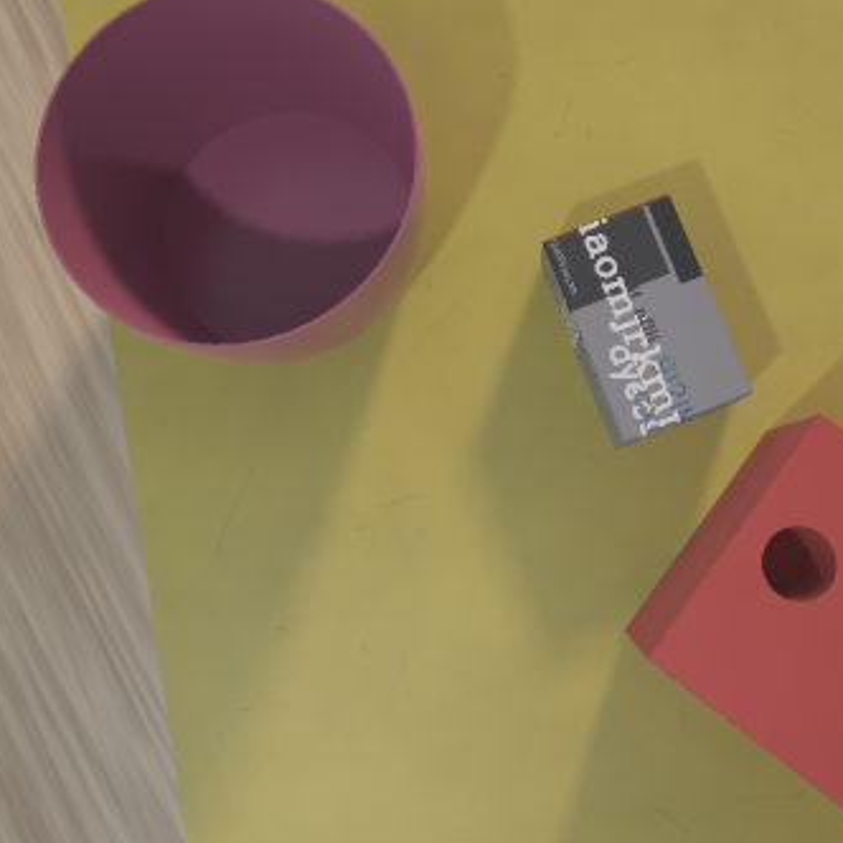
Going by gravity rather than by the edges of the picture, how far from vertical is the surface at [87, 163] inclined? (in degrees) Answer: 3
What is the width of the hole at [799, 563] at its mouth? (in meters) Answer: 0.021
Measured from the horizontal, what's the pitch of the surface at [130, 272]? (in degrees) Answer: 83
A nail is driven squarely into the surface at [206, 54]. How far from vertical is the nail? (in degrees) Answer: 85
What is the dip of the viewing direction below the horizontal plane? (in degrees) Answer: 83
